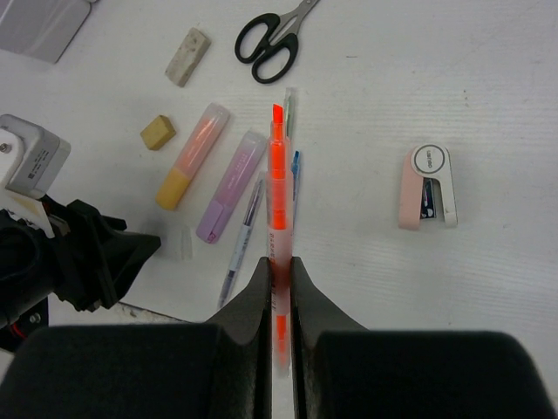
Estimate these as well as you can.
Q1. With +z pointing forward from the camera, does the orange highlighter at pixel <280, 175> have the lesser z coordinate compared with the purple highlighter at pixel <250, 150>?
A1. yes

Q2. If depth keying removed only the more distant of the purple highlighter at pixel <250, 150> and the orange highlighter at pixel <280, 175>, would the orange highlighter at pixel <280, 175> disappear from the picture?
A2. no

